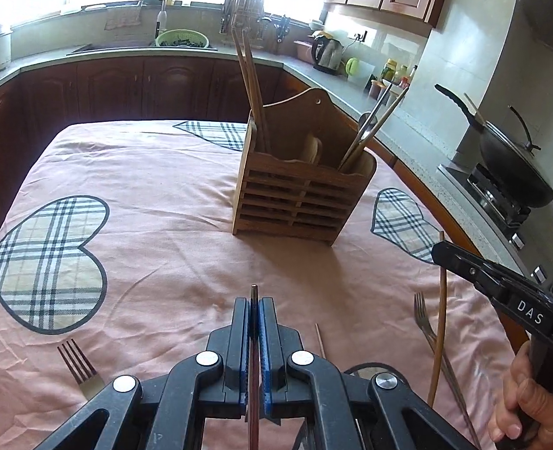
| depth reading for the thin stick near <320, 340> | 284 millimeters |
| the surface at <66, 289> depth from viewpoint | 231 millimeters |
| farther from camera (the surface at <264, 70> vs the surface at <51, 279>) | The surface at <264, 70> |
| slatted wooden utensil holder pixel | <302, 196> |
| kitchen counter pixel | <145, 52> |
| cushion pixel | No cushion in this image |
